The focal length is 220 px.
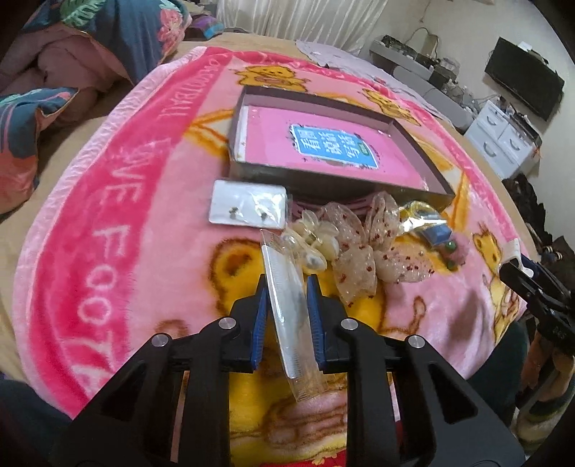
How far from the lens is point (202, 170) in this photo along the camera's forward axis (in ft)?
0.716

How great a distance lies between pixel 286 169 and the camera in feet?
0.618

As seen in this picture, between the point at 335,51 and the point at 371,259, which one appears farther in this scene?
the point at 335,51

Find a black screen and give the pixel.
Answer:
[525,79]

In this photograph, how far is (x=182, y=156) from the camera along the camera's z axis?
0.738 feet

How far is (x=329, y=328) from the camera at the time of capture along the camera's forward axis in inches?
2.90

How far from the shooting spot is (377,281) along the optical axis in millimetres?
177

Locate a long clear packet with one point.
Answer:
[291, 313]

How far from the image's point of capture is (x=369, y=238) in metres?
0.180

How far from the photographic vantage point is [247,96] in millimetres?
321

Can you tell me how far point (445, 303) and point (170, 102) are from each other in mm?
493

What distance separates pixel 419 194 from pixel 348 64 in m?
1.042

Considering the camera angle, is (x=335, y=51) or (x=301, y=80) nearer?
(x=301, y=80)

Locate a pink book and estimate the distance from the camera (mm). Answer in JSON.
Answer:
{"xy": [323, 144], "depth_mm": 292}

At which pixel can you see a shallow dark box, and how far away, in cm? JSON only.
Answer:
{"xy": [359, 183], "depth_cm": 20.6}

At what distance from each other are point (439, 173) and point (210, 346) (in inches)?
14.41

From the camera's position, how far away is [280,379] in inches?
4.76

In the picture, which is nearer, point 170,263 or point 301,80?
point 170,263

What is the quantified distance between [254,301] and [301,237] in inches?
3.23

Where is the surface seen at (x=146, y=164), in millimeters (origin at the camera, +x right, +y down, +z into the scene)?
(-159, -73, 206)

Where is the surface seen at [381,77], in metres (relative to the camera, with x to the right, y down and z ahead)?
(0.511, -0.815, 0.908)
